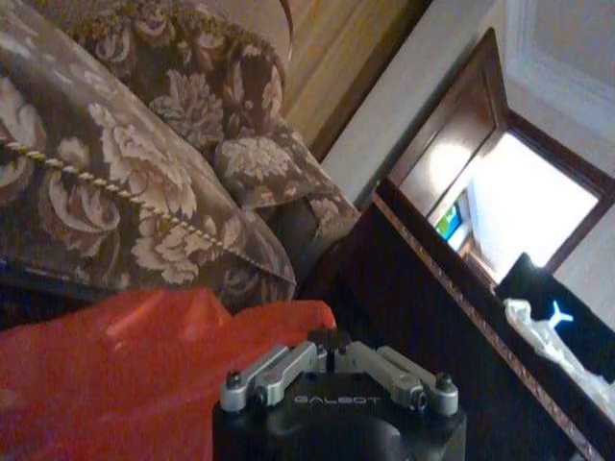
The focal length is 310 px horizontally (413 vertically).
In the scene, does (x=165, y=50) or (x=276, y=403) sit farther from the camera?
(x=165, y=50)

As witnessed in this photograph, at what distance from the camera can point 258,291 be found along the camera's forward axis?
1.032 metres

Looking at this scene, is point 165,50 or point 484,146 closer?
point 165,50

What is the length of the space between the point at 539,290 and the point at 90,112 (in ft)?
4.565

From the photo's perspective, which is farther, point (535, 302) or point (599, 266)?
point (599, 266)

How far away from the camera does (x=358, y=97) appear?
339.1 cm

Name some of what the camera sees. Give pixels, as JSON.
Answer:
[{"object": "bag", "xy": [125, 374]}]

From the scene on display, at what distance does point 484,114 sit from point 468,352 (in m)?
2.651

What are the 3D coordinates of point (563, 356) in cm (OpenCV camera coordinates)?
(37.2, 13.7, 45.9)

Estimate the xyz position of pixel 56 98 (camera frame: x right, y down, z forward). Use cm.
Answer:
(-47.3, -18.7, 57.6)

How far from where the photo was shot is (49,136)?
0.532 m

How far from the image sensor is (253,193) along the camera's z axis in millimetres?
1204

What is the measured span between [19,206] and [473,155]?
3.105m

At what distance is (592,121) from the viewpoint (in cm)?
231.5

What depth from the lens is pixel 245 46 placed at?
4.589ft

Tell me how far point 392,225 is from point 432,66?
2197 millimetres

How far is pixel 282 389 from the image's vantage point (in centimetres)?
13.1

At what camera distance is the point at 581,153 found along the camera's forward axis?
2.455 m
